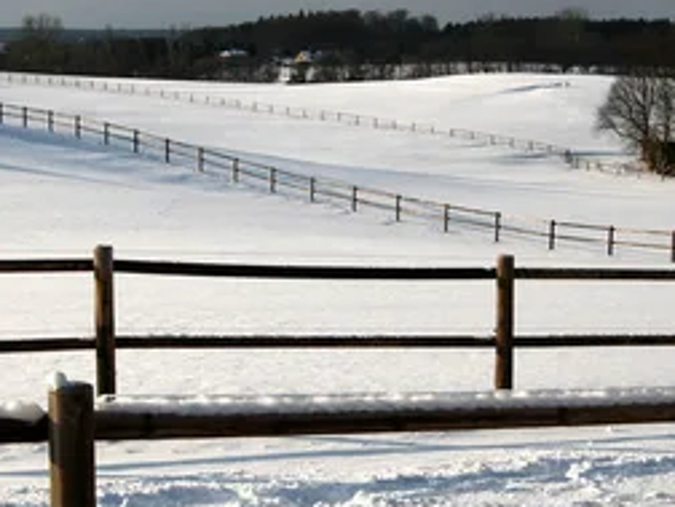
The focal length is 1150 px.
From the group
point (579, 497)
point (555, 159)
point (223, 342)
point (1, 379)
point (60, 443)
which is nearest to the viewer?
point (60, 443)

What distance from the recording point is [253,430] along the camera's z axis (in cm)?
330

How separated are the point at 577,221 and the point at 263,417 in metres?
42.1

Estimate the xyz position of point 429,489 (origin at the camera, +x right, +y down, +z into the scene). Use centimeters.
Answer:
(51, 130, 635)

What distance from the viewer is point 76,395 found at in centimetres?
300

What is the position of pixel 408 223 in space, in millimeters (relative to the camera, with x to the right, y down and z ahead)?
(2271, -938, 37020)

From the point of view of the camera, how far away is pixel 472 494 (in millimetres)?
6264

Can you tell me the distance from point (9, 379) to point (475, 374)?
4165mm

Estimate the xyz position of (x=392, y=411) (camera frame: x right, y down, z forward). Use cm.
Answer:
(16, 47, 343)

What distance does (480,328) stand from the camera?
14570 millimetres

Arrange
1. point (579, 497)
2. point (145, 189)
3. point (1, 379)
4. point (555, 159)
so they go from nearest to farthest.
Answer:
point (579, 497), point (1, 379), point (145, 189), point (555, 159)

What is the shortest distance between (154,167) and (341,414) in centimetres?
4250

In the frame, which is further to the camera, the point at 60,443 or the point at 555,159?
the point at 555,159

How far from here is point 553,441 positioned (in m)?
7.51

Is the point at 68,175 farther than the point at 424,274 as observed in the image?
Yes

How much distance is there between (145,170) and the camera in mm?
44321

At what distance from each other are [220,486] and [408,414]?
9.84ft

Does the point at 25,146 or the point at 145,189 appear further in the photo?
the point at 25,146

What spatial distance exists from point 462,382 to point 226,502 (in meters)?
4.60

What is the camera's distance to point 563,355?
12.0 meters

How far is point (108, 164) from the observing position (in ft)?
147

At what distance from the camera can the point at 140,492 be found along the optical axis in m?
6.07

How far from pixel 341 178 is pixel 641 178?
2500 centimetres
